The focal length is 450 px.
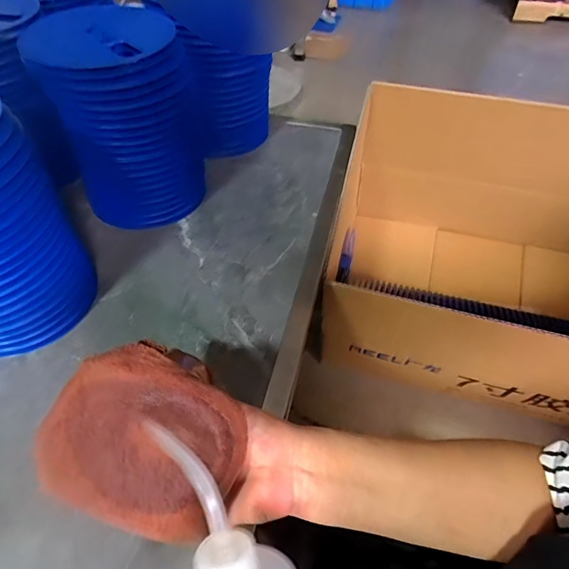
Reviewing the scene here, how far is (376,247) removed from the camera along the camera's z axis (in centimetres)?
126.0

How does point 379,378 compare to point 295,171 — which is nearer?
point 295,171

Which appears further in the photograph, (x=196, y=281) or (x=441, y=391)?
(x=441, y=391)

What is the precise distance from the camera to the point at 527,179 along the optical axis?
0.943 m

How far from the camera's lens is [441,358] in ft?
2.568

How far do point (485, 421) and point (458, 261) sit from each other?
45.2 cm

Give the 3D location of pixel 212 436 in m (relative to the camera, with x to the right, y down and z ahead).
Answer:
(-0.045, 0.095, 0.282)

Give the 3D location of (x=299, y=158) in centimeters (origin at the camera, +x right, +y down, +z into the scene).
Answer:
(2.5, -21.9, 78.6)

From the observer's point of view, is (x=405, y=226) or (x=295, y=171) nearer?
(x=295, y=171)

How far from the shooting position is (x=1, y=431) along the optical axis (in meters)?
0.436

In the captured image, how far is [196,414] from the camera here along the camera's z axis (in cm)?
28.3

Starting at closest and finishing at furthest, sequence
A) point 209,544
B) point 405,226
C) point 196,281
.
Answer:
point 209,544
point 196,281
point 405,226

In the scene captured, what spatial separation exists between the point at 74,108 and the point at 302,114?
4.689 feet

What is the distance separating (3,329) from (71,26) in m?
0.365

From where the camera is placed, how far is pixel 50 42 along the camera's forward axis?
20.09 inches

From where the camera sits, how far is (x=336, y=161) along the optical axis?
0.797 meters

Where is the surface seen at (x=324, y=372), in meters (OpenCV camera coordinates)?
(0.085, 0.187, 0.962)

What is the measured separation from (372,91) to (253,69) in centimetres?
26.7

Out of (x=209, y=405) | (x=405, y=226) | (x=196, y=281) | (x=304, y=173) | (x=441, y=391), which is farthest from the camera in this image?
(x=405, y=226)

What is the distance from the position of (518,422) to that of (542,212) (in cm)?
46.2

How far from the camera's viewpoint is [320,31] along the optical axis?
233.3 centimetres

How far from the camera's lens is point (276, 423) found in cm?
31.9

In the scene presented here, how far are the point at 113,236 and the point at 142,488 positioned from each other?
445mm
